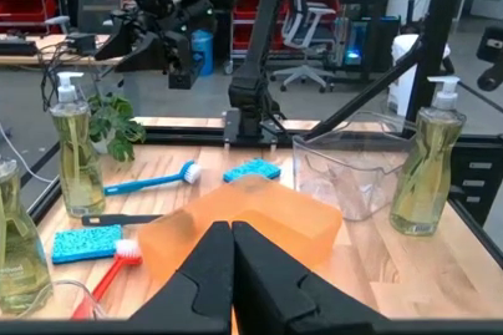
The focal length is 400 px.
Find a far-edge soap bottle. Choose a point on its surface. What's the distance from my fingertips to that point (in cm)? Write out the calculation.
Where the fingertips would meet: pixel (233, 243), depth ≈ 11.0 cm
Far-edge soap bottle: pixel (423, 182), depth ≈ 62.1 cm
Forward = object depth − fingertip depth = 62.1 − 11.0 = 51.1 cm
Right of the fingertips ≈ 34.3 cm
Down from the fingertips ≈ -0.5 cm
Straight-line distance = √(forward² + right² + down²) = √(51.1² + 34.3² + (-0.5)²) = 61.5 cm
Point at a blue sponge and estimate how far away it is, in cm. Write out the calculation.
Location: (84, 243)
Opposite edges: (53, 248), (117, 240)
Apparent size = √((117 − 53)² + (248 − 240)²) = 64 px
True size ≈ 9.7 cm
Distance from the camera = focal length × true size ÷ apparent size = 400 × 9.7 ÷ 64 = 60.6 cm
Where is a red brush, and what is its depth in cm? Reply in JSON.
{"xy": [127, 250], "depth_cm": 57.6}
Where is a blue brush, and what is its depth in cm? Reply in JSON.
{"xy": [188, 174], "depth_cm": 78.7}
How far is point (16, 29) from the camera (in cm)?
455.3
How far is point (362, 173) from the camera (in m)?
0.654
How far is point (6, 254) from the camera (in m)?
0.480
